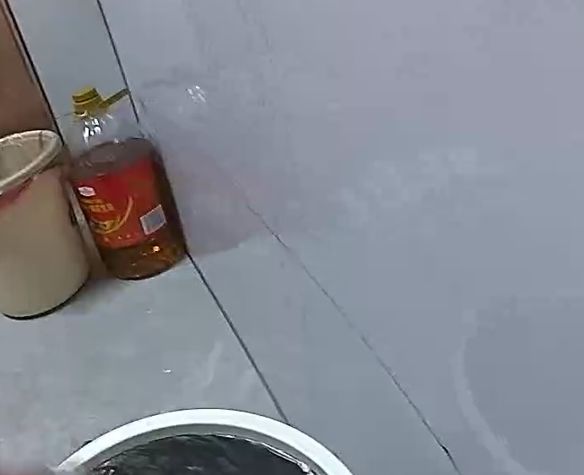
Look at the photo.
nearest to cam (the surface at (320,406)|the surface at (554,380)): the surface at (554,380)
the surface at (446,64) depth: 185 mm
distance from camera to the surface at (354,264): 325 mm
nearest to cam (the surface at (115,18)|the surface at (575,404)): the surface at (575,404)
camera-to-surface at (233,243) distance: 615 mm
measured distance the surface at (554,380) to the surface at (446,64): 121 mm
